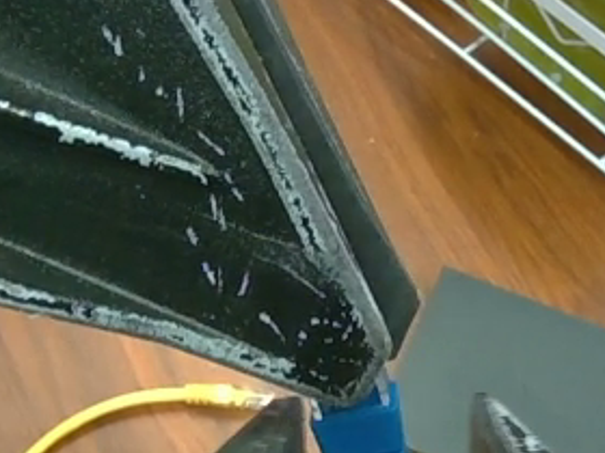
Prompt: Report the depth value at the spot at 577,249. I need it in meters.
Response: The spot at 577,249 sits about 0.471m away.

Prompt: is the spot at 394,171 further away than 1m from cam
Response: no

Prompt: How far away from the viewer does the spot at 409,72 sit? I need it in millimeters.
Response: It's 536mm away.

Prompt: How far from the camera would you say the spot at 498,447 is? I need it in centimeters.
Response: I'd say 11.2cm.

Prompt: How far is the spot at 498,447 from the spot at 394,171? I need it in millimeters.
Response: My estimate is 392mm.

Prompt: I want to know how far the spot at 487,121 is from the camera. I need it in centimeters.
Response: Close to 51.6cm.

